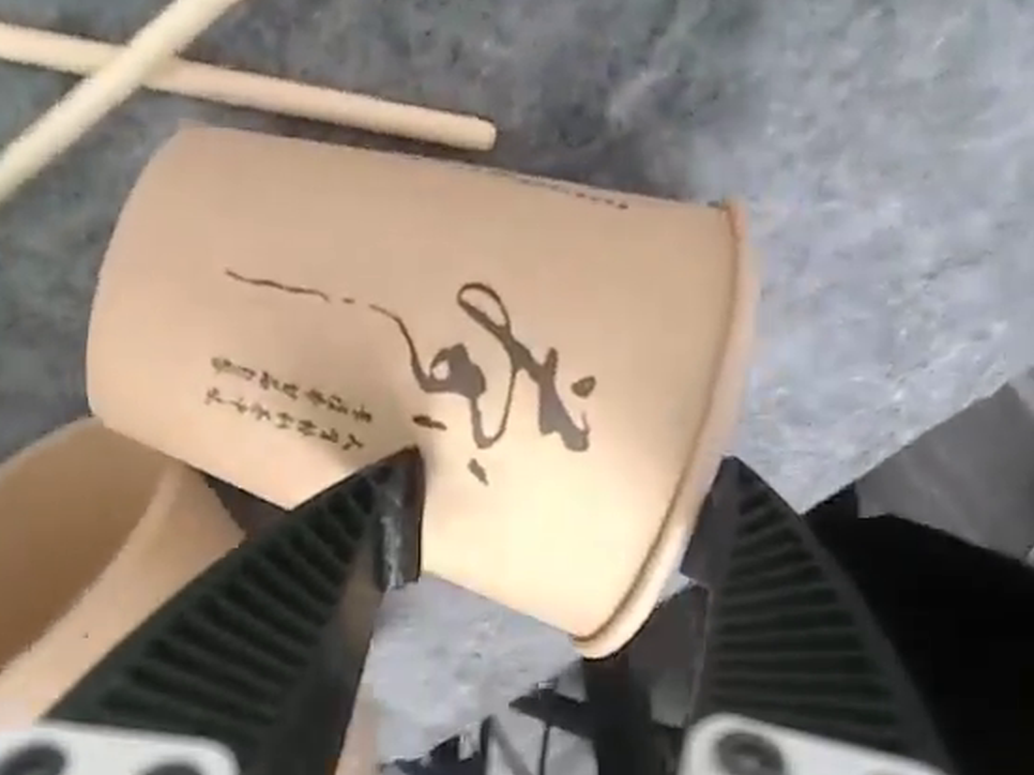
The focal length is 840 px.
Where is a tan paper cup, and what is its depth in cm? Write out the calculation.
Pixel: (318, 308)
Endpoints: (90, 340), (725, 441)
Size in the image = √((725 - 90)² + (441 - 340)²) = 643 px
Actual size ≈ 10.6 cm
Distance from the camera = focal length × actual size / size in the image = 840 × 10.6 / 643 = 13.8 cm
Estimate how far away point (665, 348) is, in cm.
11.7
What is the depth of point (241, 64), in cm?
15.0
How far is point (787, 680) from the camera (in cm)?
8.6
